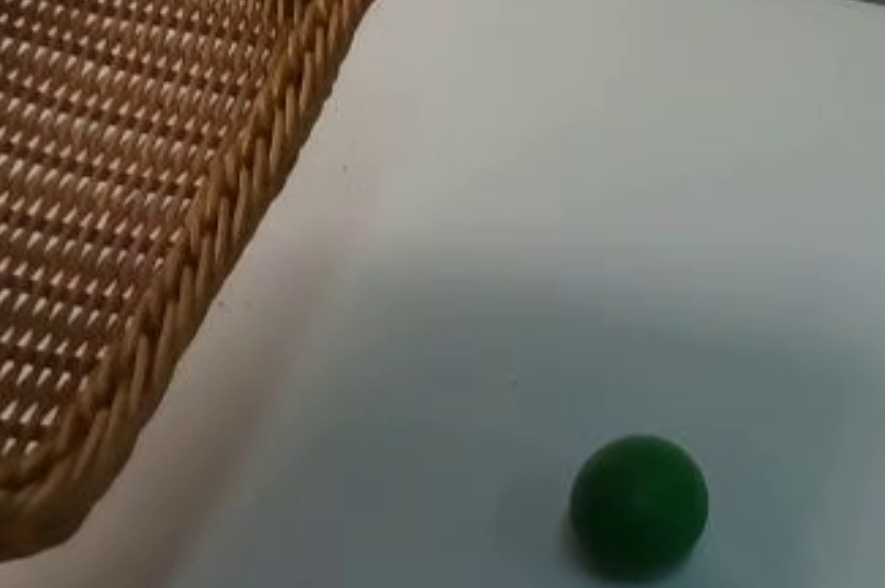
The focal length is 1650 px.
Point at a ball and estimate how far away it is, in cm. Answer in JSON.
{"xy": [641, 507], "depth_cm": 51.7}
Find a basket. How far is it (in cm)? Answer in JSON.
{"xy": [36, 140], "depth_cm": 55.8}
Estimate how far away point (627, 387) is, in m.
0.601
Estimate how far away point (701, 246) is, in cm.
66.2
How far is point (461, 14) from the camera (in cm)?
77.6
